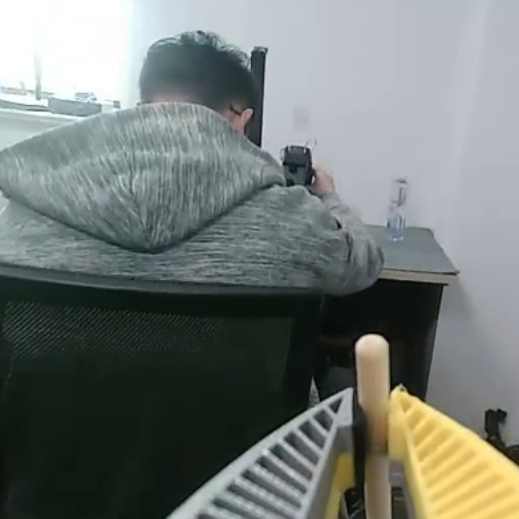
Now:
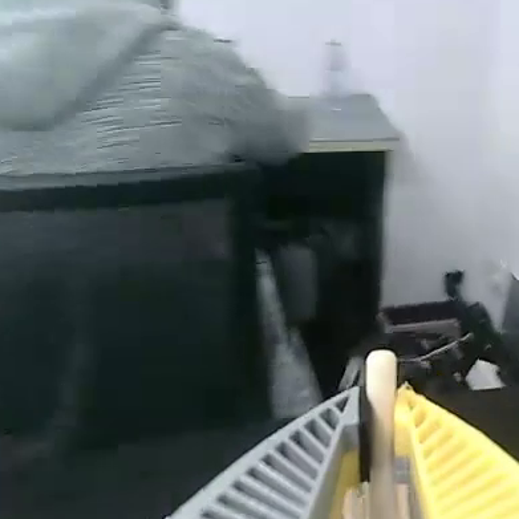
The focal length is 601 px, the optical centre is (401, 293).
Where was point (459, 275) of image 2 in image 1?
[502, 414]
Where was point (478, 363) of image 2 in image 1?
hidden
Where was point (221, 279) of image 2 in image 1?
[273, 394]
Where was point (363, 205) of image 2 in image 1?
[412, 331]
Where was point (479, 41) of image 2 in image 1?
out of view
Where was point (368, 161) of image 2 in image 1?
[425, 293]
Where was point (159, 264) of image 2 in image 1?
[219, 373]
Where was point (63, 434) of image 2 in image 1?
out of view
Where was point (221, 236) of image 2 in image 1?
[281, 354]
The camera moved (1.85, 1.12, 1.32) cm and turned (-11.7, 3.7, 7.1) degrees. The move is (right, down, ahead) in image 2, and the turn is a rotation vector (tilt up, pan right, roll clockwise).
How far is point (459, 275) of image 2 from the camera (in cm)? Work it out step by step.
In image 1: (502, 414)
Lens distortion: small
Without the rotation = (502, 414) rotated by (11.7, -3.7, -7.1) degrees = (467, 279)
Parallax in x = 467 − 459 = 8 px, too small to triangulate
Depth ≈ 185.9 cm
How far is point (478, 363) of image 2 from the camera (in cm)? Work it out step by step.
In image 1: hidden, so can't triangulate
Depth ≈ 157.7 cm
